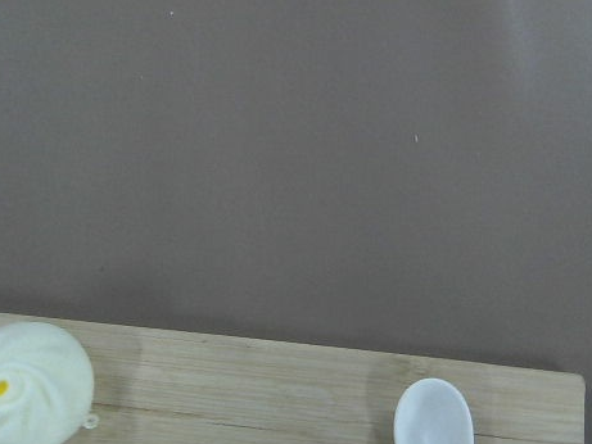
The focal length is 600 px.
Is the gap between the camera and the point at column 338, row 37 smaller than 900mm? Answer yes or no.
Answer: Yes.
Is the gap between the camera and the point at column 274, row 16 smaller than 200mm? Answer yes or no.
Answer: No.
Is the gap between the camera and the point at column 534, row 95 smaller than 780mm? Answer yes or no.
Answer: Yes.
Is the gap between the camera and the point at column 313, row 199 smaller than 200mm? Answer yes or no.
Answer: No.
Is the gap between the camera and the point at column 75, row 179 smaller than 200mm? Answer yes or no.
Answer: No.
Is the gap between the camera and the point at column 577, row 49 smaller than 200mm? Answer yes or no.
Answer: No.
